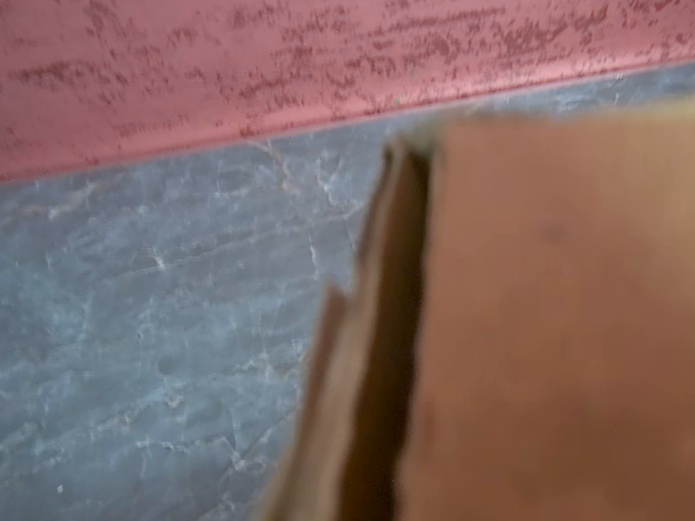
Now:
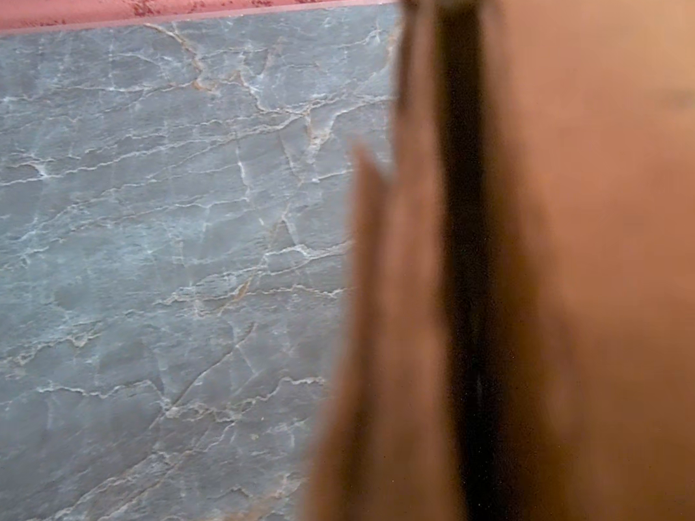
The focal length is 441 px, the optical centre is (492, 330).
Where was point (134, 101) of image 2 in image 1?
[233, 204]
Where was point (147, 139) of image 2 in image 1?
[240, 233]
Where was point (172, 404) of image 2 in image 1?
[241, 458]
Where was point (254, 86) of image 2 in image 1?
[327, 185]
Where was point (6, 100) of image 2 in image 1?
[141, 209]
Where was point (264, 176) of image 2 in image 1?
[330, 258]
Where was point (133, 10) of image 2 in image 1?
[239, 133]
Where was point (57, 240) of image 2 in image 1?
[165, 318]
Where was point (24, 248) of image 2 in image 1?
[140, 325]
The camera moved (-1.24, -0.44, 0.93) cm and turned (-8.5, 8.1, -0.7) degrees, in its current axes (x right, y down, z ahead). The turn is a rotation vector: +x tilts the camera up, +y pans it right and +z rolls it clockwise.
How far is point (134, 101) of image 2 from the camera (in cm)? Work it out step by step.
Same point in image 1: (233, 204)
Lens distortion: small, but non-square pixels can throw off triangulation
Estimated depth ≈ 23.4 cm
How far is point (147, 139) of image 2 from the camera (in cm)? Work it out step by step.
Same point in image 1: (240, 233)
Lens distortion: small, but non-square pixels can throw off triangulation
Estimated depth ≈ 22.6 cm
